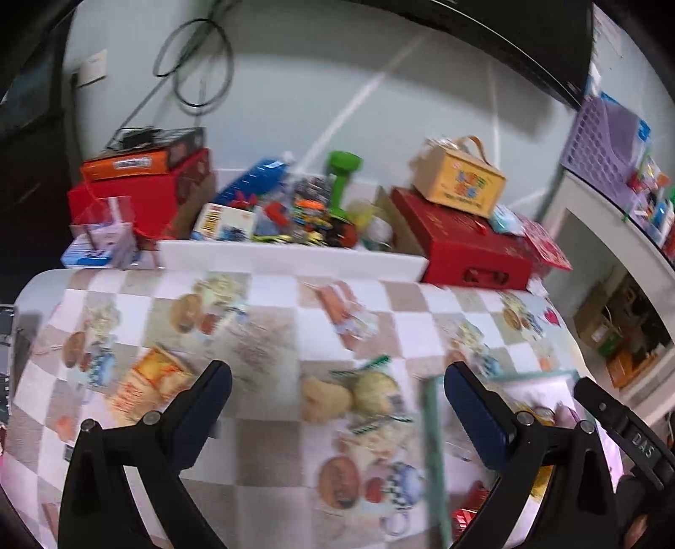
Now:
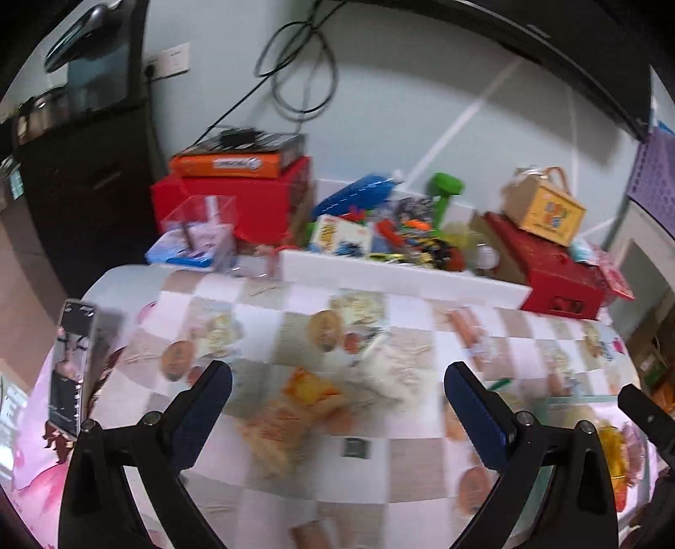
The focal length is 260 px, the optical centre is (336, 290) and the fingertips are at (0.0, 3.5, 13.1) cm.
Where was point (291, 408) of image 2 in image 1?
[137, 383]
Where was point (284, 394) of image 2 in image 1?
[134, 371]
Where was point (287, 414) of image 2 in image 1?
[133, 388]
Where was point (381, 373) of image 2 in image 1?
[227, 351]
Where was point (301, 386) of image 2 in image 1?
[147, 363]
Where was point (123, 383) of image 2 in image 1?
[36, 372]
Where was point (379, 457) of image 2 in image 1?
[227, 437]
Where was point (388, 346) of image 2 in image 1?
[238, 325]
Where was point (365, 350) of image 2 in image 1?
[217, 329]
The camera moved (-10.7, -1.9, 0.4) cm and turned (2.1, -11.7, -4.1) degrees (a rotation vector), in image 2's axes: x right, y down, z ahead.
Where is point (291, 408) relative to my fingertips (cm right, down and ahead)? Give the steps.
Same point in image 1: (137, 383)
Lens distortion: too large to triangulate
Depth by eye: about 19.0 cm
Right of the camera: about -3.6 cm
Down from the camera: about 9.4 cm
From the fingertips = (right, down, depth) - fingertips = (-3.6, 9.4, 19.0) - (0.0, 3.5, 13.1) = (-3.6, 5.9, 5.9) cm
Between the fingers? no
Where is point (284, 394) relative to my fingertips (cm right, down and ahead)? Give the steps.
Same point in image 1: (134, 371)
Lens distortion: too large to triangulate
Depth by eye: about 20.2 cm
Right of the camera: about -4.3 cm
Down from the camera: about 8.7 cm
From the fingertips = (right, down, depth) - fingertips = (-4.3, 8.7, 20.2) - (0.0, 3.5, 13.1) = (-4.3, 5.2, 7.1) cm
Between the fingers? no
